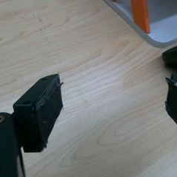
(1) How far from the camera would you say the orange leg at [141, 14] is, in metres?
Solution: 0.251 m.
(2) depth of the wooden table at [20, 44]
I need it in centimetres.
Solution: 26.6 cm.
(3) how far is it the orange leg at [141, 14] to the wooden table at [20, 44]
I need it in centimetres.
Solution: 19.9 cm.
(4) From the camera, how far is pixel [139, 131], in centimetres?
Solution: 18.2 cm.
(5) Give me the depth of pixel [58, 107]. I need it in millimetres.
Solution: 104 mm.
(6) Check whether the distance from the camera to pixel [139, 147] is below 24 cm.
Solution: Yes.
